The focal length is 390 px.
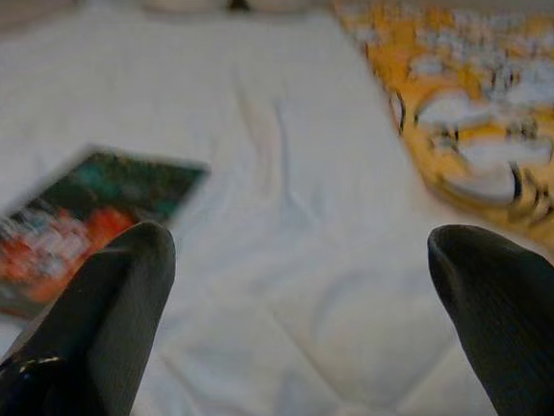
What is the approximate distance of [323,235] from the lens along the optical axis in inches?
12.93

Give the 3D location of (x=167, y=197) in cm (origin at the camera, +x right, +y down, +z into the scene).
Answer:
(-9.7, -0.9, 34.6)

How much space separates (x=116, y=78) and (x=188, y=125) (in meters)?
0.24

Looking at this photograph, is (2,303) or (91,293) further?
(2,303)

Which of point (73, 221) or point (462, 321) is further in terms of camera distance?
point (73, 221)

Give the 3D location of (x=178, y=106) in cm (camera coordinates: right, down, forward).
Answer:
(-13.8, -14.2, 54.1)

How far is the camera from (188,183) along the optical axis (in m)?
0.37

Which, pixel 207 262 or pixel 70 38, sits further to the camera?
pixel 70 38

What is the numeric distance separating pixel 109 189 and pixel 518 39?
981mm

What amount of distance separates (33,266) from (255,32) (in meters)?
0.79

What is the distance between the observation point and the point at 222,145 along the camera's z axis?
1.464ft

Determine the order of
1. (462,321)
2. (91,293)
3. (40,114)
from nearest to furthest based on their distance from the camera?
(91,293), (462,321), (40,114)

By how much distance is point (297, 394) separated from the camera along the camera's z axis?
250 millimetres

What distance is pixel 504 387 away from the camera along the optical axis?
0.240 ft

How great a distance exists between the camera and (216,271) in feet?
0.96

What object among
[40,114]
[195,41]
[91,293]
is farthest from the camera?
[195,41]

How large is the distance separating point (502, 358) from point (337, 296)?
215mm

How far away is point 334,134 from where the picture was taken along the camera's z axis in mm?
482

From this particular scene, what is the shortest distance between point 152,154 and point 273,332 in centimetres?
24.8

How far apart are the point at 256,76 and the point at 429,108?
0.949 feet

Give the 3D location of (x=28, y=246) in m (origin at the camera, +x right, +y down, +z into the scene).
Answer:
(-0.189, 0.029, 0.293)

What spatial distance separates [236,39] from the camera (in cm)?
85.8

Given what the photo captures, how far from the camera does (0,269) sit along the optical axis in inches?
10.85
